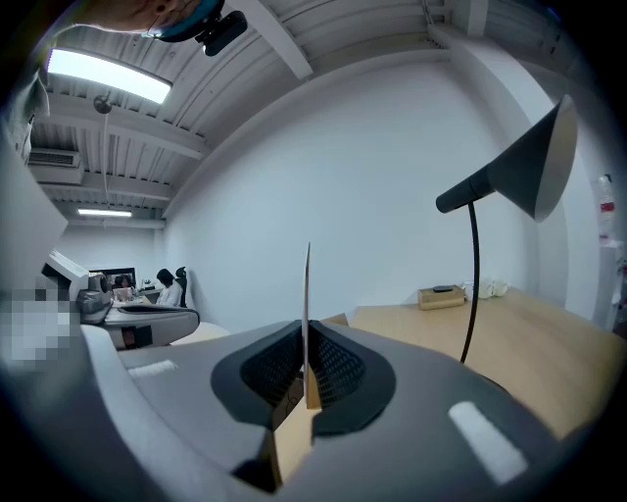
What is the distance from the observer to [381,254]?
80.5cm

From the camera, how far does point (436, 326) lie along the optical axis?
452 millimetres

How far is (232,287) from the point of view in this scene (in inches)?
56.65

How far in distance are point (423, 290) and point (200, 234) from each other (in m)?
2.42

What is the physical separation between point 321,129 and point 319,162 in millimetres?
284

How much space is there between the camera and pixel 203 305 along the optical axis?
1815mm

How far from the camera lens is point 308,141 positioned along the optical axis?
0.99 metres

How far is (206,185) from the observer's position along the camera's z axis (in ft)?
5.49

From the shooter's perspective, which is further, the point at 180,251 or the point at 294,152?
the point at 180,251

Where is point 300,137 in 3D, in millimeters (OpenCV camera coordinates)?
(-79, -886, 1020)

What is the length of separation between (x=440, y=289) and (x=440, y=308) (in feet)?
0.31

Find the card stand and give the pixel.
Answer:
(306, 304)

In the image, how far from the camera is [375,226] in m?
0.81

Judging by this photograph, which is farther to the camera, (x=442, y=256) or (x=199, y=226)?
(x=199, y=226)

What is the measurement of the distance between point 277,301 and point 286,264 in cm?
33.5

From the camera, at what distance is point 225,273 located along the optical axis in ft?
4.86

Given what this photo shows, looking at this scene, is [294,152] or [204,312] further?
[204,312]

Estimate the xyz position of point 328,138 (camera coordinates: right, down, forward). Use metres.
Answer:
(0.133, -0.788, 0.916)
